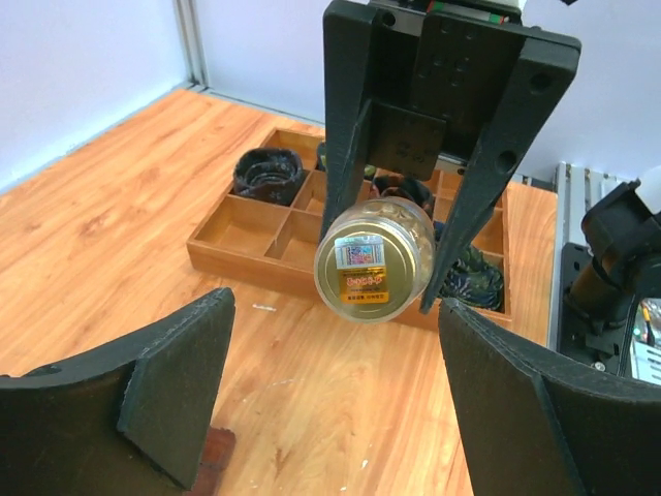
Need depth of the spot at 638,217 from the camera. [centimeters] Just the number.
35.8
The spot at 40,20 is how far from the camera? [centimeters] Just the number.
54.6
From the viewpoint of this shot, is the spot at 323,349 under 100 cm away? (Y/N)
Y.
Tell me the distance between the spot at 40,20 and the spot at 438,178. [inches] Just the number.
23.0
